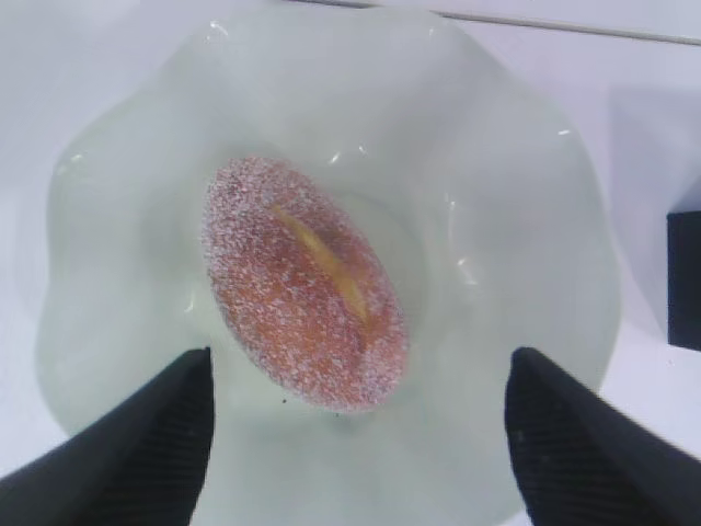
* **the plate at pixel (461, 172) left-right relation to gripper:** right
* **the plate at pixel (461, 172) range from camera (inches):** 9
